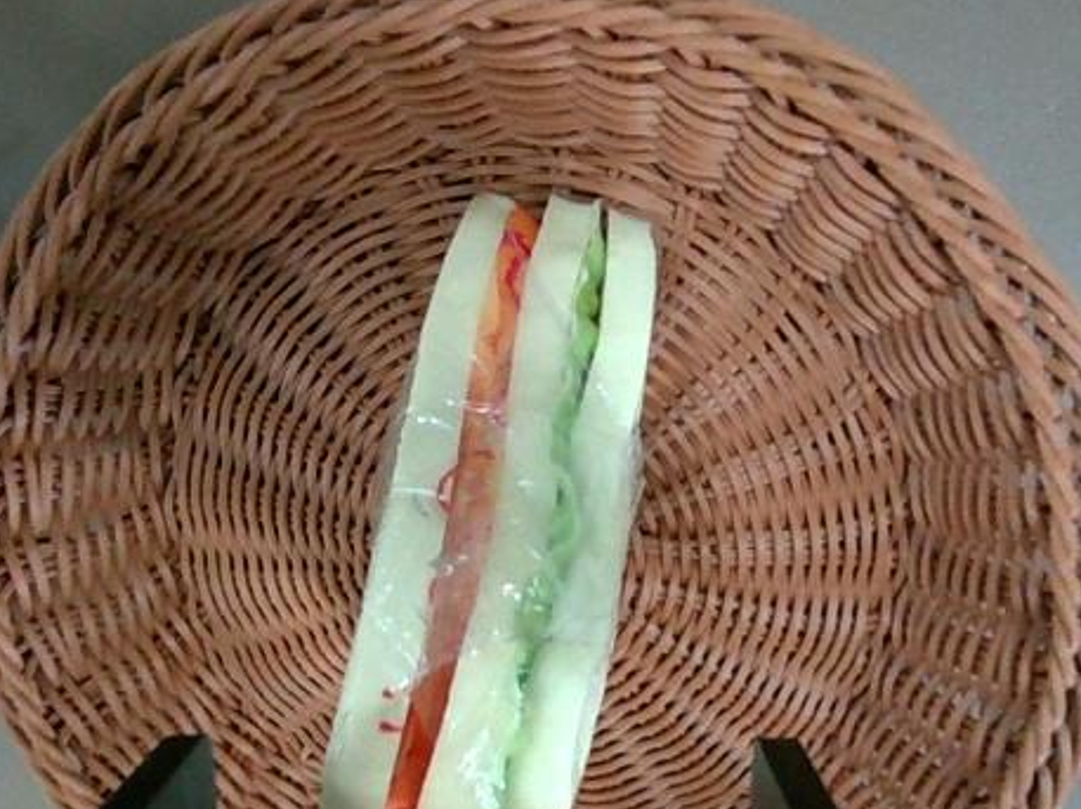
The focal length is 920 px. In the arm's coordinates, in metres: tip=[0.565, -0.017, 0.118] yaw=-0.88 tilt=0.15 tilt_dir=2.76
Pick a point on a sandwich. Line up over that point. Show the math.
Sandwich: pixel (501, 564)
Going straight down, the gripper lands at: (492, 746)
Gap right in the picture ~ 0.000 m
Gap up in the picture ~ 0.028 m
Picture right, in the arm's axes = (cos(yaw), sin(yaw)) = (cos(-0.88), sin(-0.88)) = (0.637, -0.771)
Picture up, in the arm's axes = (-sin(yaw), cos(yaw)) = (0.771, 0.637)
Move = gap right * picture right + gap up * picture up = 0.000 * (0.637, -0.771) + 0.028 * (0.771, 0.637) = (0.022, 0.018) m
New position = tip + move = (0.565, -0.017) + (0.022, 0.018) = (0.587, 0.001) m
Distance to move = sqrt(0.022**2 + 0.018**2) = 0.028 m
Lined up before moving (within 0.02 m)? 0.028 >= 0.02, so no
